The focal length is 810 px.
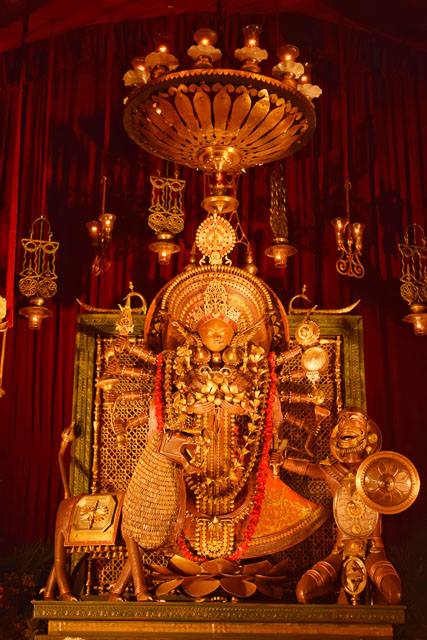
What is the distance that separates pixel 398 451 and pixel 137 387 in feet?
5.85

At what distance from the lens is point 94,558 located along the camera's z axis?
16.2 ft

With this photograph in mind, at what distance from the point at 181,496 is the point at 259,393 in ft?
2.47

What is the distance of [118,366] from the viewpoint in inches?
197

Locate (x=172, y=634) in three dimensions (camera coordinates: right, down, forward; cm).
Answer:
(-22, 165, 427)

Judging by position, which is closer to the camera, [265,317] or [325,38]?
[265,317]

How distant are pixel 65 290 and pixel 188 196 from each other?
1120mm

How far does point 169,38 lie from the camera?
14.6 feet

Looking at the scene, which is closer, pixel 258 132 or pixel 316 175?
pixel 258 132

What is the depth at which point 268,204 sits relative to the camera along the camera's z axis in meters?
5.87

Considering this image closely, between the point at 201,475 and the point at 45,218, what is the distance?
2149 mm

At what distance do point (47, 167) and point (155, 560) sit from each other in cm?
284

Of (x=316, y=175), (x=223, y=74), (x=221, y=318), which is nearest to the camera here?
(x=223, y=74)

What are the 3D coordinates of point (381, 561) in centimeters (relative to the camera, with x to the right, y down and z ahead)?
(91, 131, 441)

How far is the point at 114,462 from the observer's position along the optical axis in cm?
518

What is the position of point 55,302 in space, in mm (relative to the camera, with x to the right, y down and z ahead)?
(-1104, -122, 5684)

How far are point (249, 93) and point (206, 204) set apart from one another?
77 cm

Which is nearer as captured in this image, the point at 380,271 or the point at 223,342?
the point at 223,342

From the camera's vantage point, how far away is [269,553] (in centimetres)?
488

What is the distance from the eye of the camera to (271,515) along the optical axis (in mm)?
4938

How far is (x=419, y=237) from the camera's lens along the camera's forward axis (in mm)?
5867

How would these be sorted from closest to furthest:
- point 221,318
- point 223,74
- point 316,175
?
point 223,74, point 221,318, point 316,175

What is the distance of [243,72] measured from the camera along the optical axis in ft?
13.8
